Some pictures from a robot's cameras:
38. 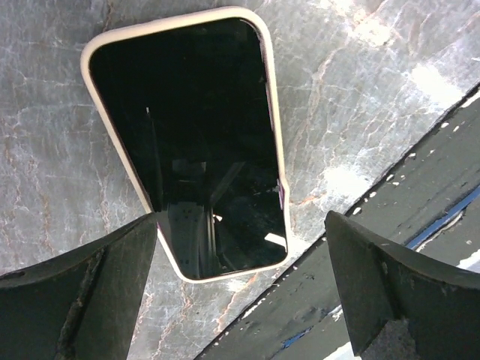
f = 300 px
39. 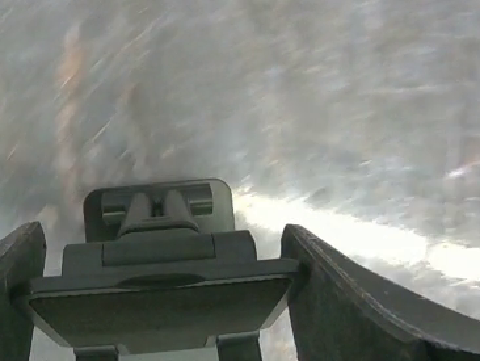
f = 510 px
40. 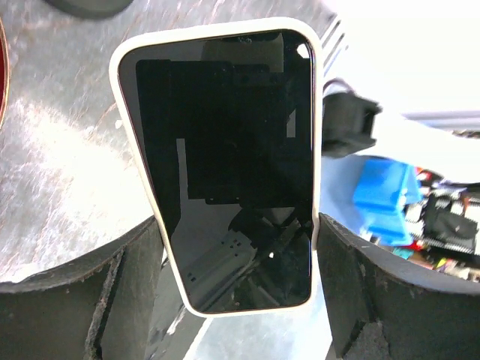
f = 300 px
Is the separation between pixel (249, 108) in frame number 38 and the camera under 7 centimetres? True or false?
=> False.
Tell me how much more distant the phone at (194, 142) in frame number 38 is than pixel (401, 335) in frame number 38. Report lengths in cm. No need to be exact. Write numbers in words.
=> Six centimetres.
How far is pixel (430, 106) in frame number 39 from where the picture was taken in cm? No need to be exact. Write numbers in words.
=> Twenty-eight centimetres.
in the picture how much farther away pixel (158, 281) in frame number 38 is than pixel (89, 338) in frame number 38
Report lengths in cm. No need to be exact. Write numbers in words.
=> Twelve centimetres.
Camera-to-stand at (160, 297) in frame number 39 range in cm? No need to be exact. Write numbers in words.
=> Twelve centimetres.
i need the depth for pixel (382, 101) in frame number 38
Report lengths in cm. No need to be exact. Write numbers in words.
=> Fifteen centimetres.
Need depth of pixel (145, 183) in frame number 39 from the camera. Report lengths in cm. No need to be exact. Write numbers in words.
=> Twenty-six centimetres.
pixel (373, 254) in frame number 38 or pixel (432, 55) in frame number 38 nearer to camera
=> Pixel (373, 254) in frame number 38.
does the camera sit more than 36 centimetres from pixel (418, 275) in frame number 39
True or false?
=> False.
